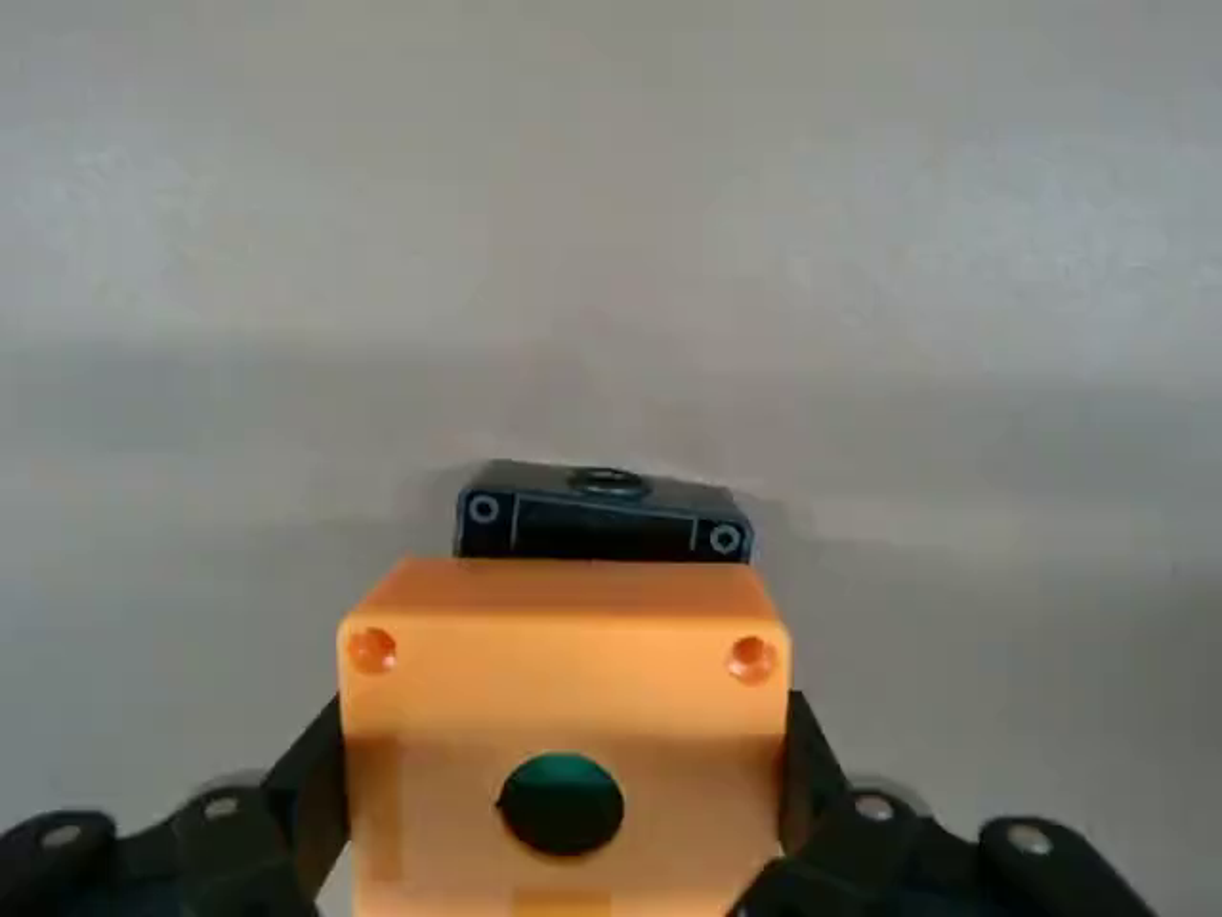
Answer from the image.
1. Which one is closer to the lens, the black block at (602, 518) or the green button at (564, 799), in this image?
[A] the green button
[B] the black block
[A]
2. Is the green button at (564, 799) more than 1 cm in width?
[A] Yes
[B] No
[A]
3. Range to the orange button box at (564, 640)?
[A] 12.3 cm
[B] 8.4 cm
[A]
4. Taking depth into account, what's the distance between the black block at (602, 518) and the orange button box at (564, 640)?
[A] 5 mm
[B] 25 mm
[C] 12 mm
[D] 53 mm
[D]
